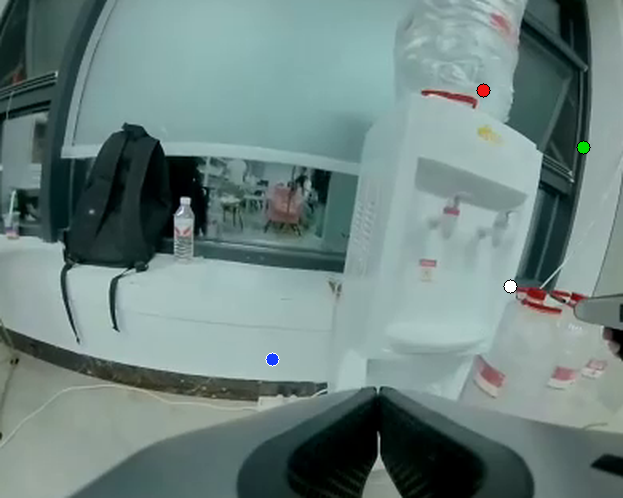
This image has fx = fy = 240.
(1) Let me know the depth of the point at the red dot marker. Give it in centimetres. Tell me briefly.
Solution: 32.2 cm from the camera.
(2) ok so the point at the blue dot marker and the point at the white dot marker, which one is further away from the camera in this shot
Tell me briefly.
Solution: Farther: the point at the blue dot marker
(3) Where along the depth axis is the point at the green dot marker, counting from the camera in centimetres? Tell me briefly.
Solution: Roughly 77.4 cm.
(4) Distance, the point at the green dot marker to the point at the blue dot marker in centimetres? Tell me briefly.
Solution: Estimated: 187.3 cm.
